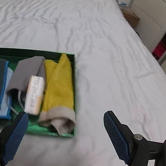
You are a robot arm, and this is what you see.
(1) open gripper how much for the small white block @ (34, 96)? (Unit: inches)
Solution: about 1.0 in
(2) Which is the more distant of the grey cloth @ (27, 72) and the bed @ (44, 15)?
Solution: the bed
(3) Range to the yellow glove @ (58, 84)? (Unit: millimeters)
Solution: about 202 mm
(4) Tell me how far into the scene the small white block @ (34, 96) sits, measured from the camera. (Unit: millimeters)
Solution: about 178 mm
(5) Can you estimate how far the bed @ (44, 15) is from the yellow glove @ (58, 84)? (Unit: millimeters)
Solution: about 373 mm
